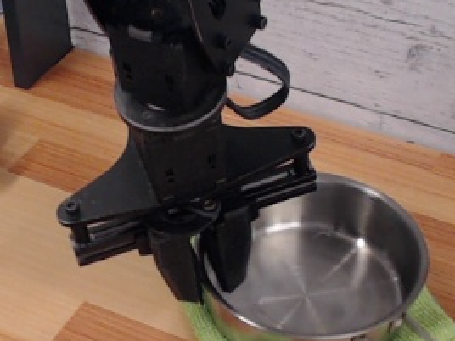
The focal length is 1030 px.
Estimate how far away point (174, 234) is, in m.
0.40
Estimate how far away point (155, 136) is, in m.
0.35
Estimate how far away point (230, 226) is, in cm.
40.6
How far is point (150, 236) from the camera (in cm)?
39.8
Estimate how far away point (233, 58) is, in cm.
34.7
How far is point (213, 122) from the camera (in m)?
0.36
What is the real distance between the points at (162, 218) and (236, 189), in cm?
3.1
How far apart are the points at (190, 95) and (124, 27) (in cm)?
3.2
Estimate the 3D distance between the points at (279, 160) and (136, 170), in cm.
5.5
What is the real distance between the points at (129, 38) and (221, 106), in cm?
4.1
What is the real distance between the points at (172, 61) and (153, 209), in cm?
7.3
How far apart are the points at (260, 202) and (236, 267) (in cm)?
3.0
